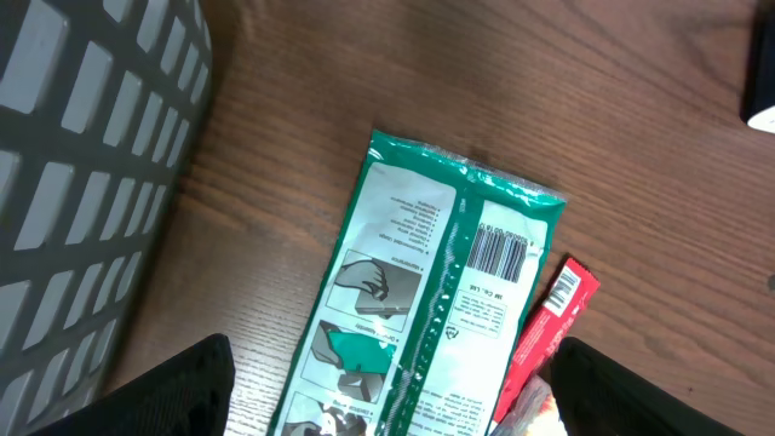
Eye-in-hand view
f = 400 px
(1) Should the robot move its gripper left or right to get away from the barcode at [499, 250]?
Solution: left
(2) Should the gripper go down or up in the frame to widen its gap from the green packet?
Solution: up
